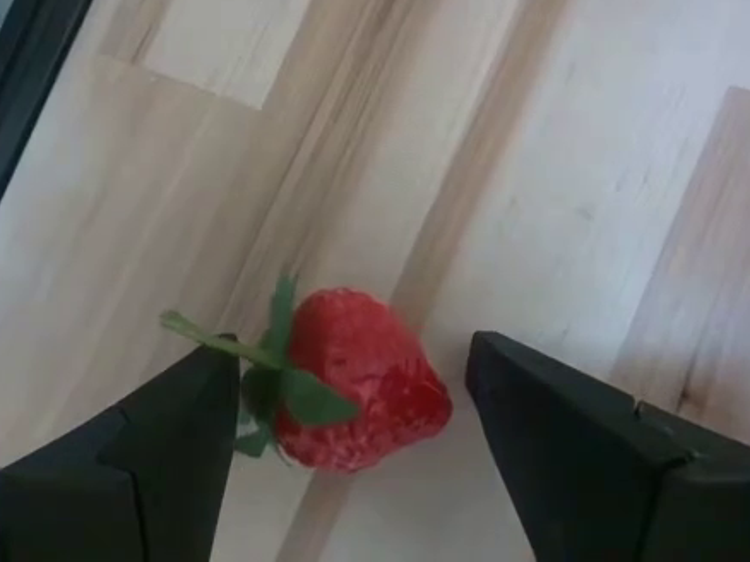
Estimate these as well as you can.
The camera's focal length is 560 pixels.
- Along the viewing direction, how far away is the strawberry at (353, 381)?
- approx. 10cm
